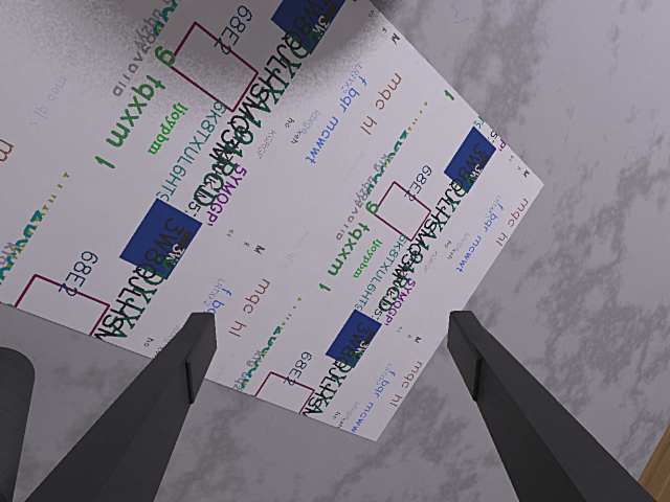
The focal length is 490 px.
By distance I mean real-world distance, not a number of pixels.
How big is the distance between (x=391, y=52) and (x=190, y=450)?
9.57 inches

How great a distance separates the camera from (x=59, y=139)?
0.669 ft

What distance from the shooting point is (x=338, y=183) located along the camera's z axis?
0.266m

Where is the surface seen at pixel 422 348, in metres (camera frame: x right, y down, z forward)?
(0.059, 0.066, 0.329)

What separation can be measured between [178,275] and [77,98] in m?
0.090

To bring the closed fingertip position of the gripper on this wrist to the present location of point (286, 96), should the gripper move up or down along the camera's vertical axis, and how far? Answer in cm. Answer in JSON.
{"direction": "up", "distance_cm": 10.3}

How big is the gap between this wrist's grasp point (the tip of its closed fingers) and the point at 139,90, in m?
0.135

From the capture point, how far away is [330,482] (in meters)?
0.330

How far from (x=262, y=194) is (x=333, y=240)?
0.050 metres

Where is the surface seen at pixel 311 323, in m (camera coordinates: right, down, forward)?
(-0.014, 0.042, 0.285)

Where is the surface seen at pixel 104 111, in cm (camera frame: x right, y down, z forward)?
(-9.8, -5.9, 20.8)

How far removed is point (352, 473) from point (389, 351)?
0.092 meters

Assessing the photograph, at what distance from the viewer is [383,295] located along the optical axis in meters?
0.302

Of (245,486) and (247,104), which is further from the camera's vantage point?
(245,486)

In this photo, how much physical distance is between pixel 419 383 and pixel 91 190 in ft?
0.778

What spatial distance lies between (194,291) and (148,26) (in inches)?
4.83

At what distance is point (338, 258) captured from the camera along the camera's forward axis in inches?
11.02

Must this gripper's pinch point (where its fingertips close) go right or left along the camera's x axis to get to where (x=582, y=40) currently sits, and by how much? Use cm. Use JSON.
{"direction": "right", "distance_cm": 15.7}

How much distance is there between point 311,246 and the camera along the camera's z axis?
0.270 meters

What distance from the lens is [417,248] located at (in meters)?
0.302

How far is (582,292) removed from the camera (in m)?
0.386

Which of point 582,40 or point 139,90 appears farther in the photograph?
point 582,40

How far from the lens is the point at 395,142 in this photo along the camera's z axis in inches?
10.76

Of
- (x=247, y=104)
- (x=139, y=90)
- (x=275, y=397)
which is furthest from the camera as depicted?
(x=275, y=397)

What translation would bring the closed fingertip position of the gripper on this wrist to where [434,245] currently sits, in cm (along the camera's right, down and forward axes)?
(6.3, -3.1, 13.9)

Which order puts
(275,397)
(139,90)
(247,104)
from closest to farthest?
(139,90) → (247,104) → (275,397)
